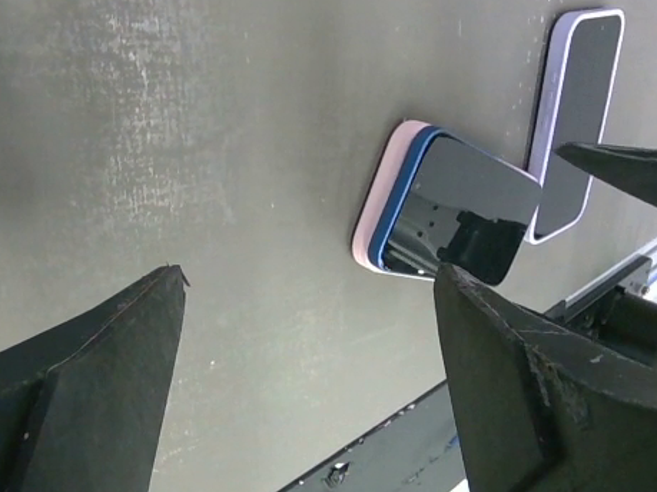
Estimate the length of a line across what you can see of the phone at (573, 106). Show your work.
Real size: about 15.2 cm
Endpoints: (552, 236), (590, 11)
Size in pixels = sqrt((590 - 552)^2 + (236 - 11)^2) = 228 px
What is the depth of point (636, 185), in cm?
27.1
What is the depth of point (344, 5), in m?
0.221
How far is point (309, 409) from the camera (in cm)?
29.2
